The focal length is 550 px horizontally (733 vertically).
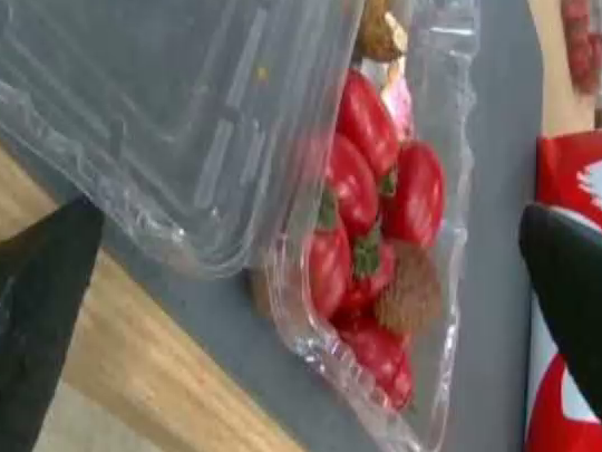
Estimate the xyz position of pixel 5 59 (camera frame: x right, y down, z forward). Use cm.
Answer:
(-6.0, -2.5, 10.7)

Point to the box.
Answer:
(234, 41)

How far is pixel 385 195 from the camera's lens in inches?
7.52

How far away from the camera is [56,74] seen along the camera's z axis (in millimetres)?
116

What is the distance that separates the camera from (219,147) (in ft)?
0.51

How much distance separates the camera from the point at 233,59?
0.16 meters

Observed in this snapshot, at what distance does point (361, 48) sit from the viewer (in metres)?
0.20

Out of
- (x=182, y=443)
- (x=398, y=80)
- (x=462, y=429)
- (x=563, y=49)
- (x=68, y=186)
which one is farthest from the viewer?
(x=563, y=49)

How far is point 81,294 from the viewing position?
11.3cm

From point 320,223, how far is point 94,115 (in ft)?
0.20

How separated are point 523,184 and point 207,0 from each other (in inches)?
13.56

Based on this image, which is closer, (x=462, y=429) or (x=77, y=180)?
(x=77, y=180)

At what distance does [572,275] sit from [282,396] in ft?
0.32

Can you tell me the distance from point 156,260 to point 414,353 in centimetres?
9.9

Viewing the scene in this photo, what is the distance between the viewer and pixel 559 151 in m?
0.47

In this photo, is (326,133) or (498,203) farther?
(498,203)

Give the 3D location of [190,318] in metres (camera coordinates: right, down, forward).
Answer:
(-0.030, 0.019, 0.145)

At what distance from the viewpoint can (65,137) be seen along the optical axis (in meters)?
0.12
